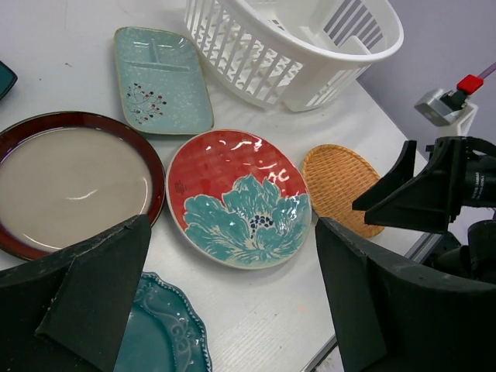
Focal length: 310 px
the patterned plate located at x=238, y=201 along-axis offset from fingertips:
0.182 meters.
